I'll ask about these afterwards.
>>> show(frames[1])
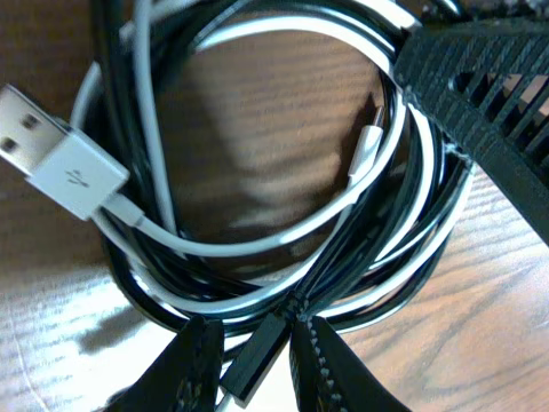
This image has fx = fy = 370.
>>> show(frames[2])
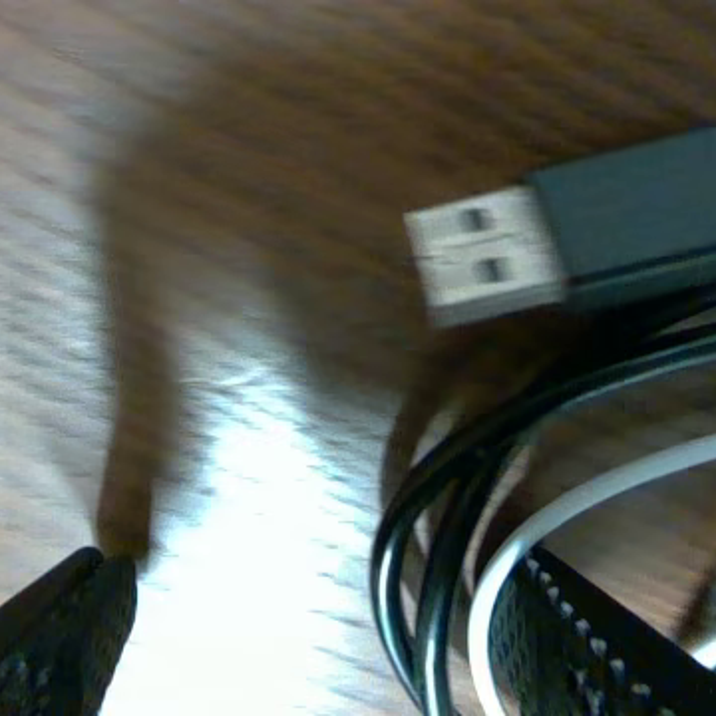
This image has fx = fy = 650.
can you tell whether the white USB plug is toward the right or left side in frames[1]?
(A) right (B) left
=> B
